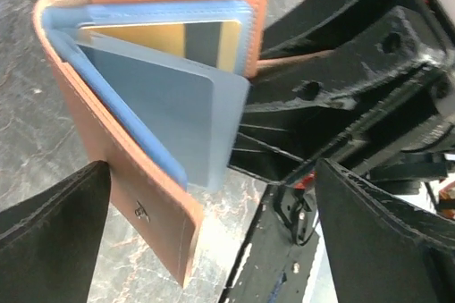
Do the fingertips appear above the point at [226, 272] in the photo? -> Yes.
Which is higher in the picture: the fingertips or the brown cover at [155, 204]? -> The fingertips.
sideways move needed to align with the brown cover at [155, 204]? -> Left 0.016 meters.
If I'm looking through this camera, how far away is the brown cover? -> 0.114 meters.
